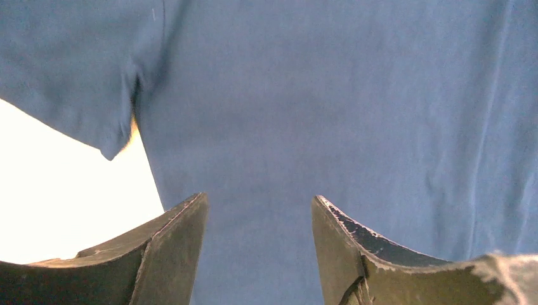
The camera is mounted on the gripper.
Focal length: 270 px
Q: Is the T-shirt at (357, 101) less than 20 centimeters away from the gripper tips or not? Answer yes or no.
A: Yes
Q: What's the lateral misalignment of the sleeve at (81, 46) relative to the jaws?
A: Left by 13.6 centimeters
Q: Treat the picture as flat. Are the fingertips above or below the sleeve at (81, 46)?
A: Below
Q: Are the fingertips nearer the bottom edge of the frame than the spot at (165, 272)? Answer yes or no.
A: No
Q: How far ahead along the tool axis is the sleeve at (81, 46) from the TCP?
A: 11.5 centimeters
